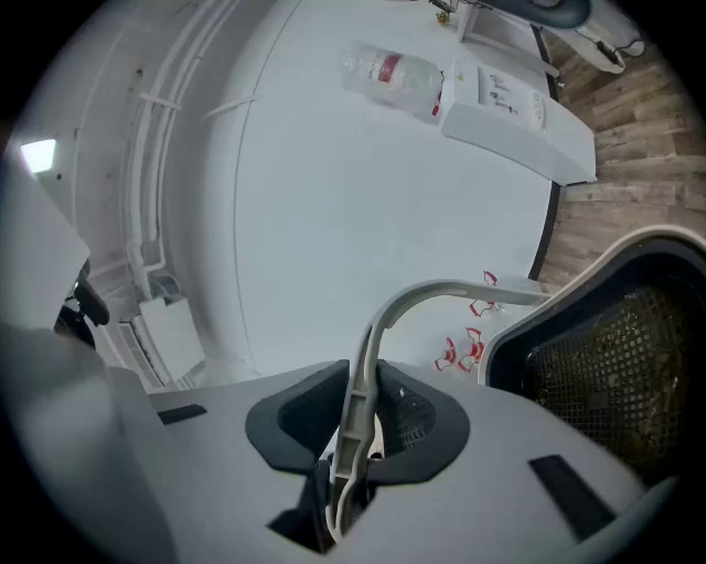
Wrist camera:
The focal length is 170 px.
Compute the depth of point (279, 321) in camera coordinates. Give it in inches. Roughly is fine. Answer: roughly 46 in
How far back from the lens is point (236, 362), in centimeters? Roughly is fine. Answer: roughly 157 cm
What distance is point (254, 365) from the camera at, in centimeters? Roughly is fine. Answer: roughly 147 cm
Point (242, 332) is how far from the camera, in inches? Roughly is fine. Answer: roughly 53 in
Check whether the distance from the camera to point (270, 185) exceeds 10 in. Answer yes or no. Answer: yes
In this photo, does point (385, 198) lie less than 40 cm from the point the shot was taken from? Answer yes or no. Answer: no
